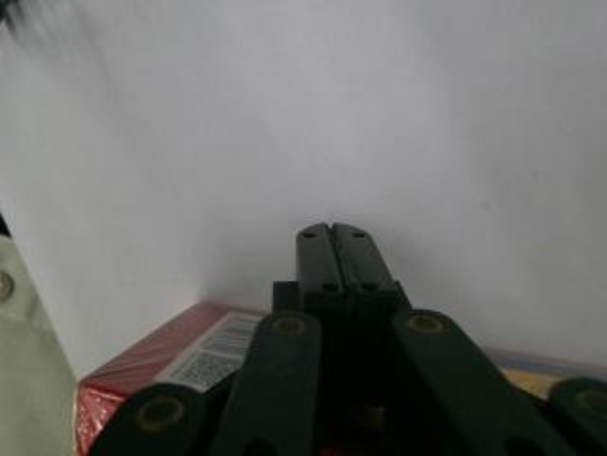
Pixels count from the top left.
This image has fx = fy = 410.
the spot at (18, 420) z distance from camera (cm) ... 22.0
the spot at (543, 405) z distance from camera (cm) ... 5.7
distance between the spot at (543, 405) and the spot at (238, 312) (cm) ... 7.9
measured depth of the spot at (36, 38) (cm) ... 12.3
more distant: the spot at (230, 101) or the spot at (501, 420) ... spot at (230, 101)
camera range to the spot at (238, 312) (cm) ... 11.7
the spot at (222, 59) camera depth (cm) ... 11.4
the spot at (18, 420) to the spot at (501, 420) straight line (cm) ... 26.0
